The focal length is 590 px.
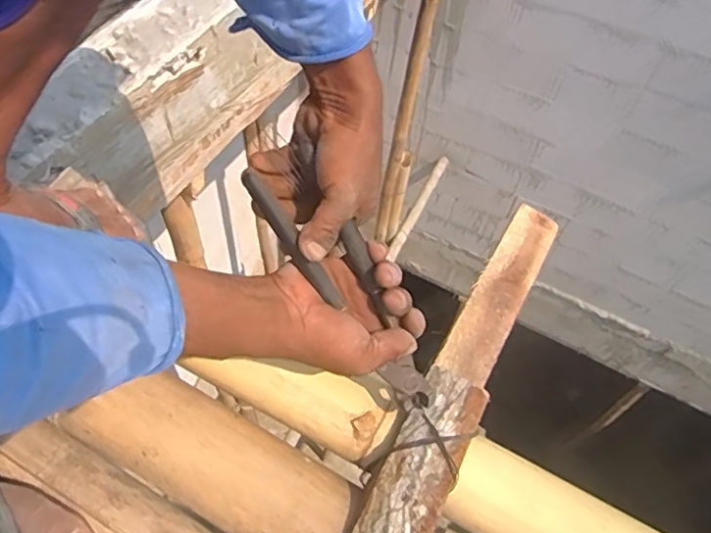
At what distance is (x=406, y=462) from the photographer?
456mm

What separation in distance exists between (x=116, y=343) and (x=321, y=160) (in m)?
0.184

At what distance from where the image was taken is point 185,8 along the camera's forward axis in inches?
33.84

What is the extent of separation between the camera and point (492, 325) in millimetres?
618

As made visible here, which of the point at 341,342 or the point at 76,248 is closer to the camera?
the point at 76,248

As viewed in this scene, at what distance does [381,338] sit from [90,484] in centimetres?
25.5

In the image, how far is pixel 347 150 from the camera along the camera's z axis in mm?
398

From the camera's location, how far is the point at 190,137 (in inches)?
36.31

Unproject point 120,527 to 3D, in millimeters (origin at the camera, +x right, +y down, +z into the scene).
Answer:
(-178, 197, 436)

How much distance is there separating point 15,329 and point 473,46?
2.496 m

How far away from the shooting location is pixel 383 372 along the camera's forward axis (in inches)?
17.92

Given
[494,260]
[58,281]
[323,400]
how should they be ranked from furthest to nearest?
[494,260] → [323,400] → [58,281]

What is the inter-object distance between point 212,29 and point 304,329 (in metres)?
0.623

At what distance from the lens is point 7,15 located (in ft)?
1.241

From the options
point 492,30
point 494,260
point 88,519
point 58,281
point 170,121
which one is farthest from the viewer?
point 492,30

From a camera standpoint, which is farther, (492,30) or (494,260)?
(492,30)

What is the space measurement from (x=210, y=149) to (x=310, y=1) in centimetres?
68.2

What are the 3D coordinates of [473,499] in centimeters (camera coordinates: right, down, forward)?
(9.6, 19.0, 48.2)

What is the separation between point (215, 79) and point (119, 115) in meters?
0.202

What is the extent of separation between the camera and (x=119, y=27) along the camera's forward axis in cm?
81.8

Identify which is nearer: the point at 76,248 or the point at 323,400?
the point at 76,248

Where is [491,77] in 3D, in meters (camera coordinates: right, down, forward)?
(0.585, -0.813, 2.554)

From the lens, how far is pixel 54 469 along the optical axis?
449 mm
